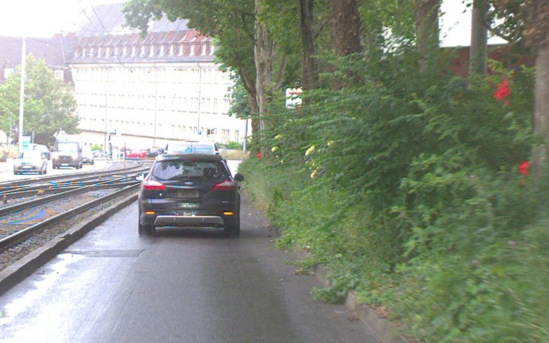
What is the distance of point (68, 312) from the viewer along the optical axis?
16.5m

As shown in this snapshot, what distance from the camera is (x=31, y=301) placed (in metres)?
17.5

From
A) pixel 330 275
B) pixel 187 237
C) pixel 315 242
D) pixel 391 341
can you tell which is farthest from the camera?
pixel 187 237

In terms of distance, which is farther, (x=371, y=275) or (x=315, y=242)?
(x=315, y=242)

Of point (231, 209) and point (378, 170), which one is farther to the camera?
point (231, 209)

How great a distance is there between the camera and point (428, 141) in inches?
742

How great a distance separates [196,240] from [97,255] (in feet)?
15.2

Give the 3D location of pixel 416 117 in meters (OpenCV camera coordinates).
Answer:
(1.53, -0.57, 18.93)

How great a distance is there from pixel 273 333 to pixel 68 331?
1.77 m

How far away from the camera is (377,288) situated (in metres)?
16.1

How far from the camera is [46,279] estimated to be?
2084 cm

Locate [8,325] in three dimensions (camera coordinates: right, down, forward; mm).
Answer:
(-2292, 1322, 15076)

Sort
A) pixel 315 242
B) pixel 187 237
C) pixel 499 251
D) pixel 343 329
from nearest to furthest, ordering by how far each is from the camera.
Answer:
pixel 499 251, pixel 343 329, pixel 315 242, pixel 187 237

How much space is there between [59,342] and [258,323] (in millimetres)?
2496

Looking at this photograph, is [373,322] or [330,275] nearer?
[373,322]

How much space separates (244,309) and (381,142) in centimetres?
277

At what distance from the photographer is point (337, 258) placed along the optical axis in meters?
22.0

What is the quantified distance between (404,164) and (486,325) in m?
6.55

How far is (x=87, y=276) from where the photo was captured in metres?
21.2

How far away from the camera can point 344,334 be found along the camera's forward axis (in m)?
14.9

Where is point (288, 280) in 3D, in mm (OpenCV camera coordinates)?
(158, 1240, 20062)

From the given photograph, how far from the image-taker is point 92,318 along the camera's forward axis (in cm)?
1606

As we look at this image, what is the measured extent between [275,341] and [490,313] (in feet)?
13.0
